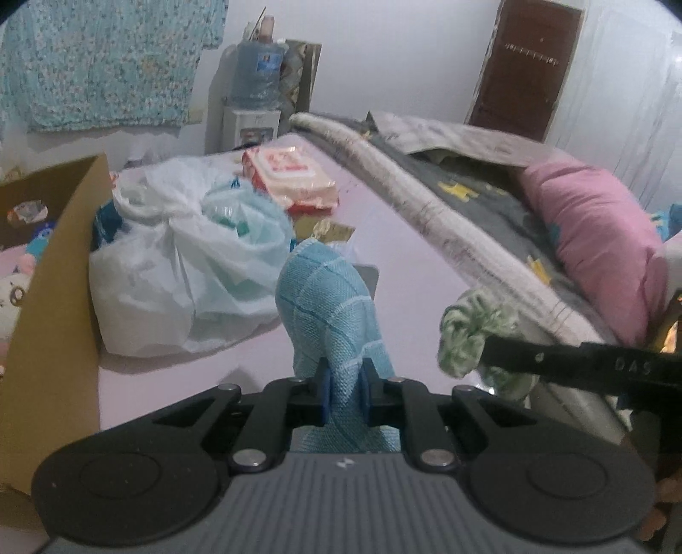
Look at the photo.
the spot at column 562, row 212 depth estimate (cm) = 47.3
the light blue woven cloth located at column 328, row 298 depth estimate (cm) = 14.2
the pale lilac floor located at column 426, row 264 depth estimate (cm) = 40.3
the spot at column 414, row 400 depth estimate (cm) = 8.9
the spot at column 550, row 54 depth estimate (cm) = 167.4
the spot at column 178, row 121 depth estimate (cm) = 146.3
